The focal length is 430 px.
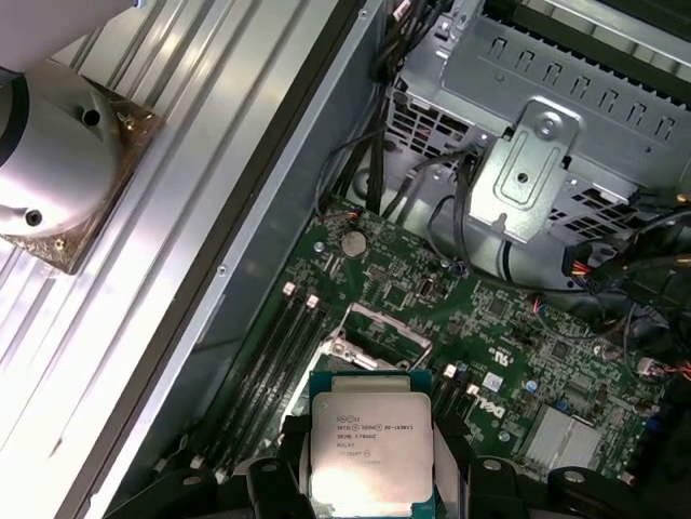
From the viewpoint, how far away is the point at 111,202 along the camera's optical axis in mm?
365

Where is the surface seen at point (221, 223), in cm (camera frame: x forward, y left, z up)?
(19.4, 5.6, 1.9)

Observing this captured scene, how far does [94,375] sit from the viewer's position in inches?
14.25

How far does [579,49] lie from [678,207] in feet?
0.37

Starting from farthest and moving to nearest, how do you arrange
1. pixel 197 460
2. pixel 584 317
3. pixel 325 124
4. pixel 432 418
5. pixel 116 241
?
pixel 116 241
pixel 584 317
pixel 197 460
pixel 325 124
pixel 432 418

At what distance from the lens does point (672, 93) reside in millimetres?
260

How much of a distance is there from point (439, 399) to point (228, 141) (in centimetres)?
27.9

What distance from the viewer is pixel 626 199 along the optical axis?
0.851ft

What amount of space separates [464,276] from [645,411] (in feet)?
0.55

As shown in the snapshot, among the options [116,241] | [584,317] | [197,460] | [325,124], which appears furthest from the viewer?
[116,241]

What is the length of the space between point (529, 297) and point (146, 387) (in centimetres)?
27.6

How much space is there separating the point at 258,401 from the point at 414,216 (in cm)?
19.3

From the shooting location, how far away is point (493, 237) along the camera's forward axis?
1.156 ft

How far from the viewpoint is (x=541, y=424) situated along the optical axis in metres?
0.32

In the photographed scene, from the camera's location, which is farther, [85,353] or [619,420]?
[85,353]

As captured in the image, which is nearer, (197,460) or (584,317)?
(197,460)

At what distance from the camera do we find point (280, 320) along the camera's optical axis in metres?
0.34

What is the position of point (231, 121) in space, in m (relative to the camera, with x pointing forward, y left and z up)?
(0.377, 0.101, 0.127)

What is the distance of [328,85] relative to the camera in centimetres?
19.9

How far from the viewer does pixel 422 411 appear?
147 millimetres

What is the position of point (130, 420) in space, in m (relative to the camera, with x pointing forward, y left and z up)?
(0.187, 0.095, -0.069)

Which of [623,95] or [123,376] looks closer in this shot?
[623,95]

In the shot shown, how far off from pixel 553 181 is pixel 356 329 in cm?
17.4
